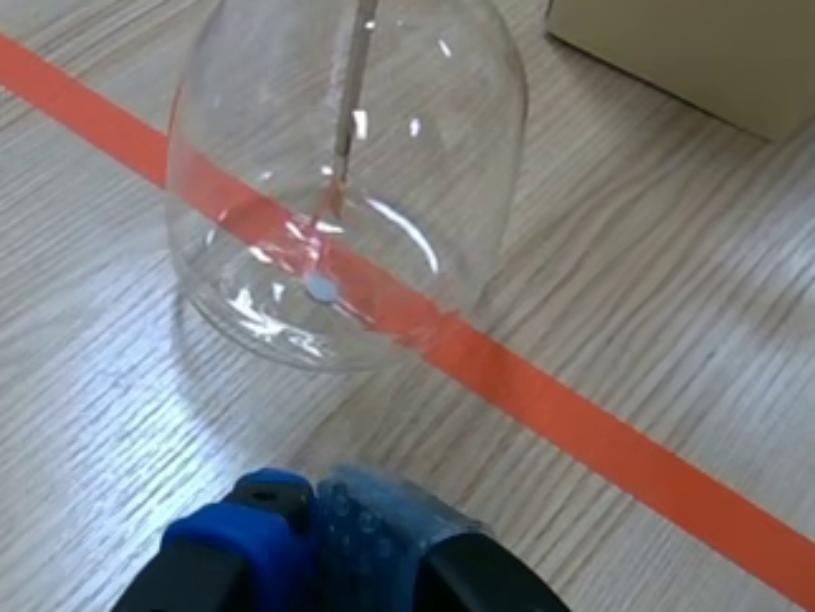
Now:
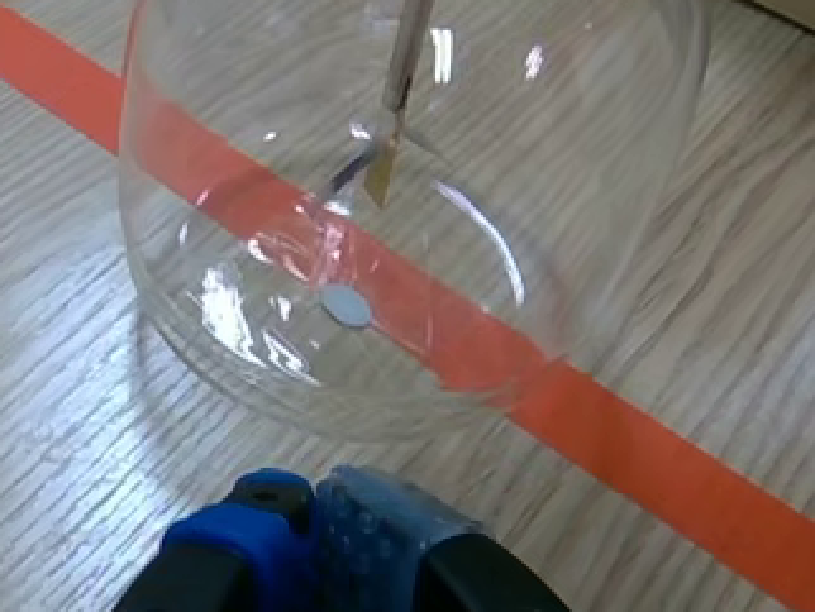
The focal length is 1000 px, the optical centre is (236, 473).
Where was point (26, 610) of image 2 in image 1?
[103, 477]
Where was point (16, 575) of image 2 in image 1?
[96, 457]
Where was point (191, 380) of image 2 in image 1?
[213, 336]
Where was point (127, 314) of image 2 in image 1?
[171, 294]
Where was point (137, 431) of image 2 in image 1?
[176, 368]
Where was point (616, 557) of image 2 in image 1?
[494, 449]
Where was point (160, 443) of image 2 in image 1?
[191, 376]
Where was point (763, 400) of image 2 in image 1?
[607, 351]
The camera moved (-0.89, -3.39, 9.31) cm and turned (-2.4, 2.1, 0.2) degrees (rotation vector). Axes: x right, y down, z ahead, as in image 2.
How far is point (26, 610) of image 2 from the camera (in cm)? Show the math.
In image 1: (103, 477)
Lens distortion: small
With the camera's turn undone = (103, 477) rotated by (2.4, -2.1, -0.2) degrees = (65, 436)
Parallax in y = 436 - 610 = -174 px
Pixels from centre = 436 - 473 = -37 px
Depth = (focal length * move down - pixels from centre * move ahead) / parallax = (1000 * (-3.39) - (-37) * 9.31) / (-174) = (-3390 - (-344.47)) / (-174) = -3045.53 / (-174) = 17.5 cm
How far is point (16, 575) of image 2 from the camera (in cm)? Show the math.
In image 1: (96, 457)
Lens distortion: small
With the camera's turn undone = (96, 457) rotated by (2.4, -2.1, -0.2) degrees = (58, 415)
Parallax in y = 415 - 575 = -160 px
Pixels from centre = 415 - 473 = -58 px
Depth = (focal length * move down - pixels from centre * move ahead) / parallax = (1000 * (-3.39) - (-58) * 9.31) / (-160) = (-3390 - (-539.98)) / (-160) = -2850.02 / (-160) = 17.8 cm
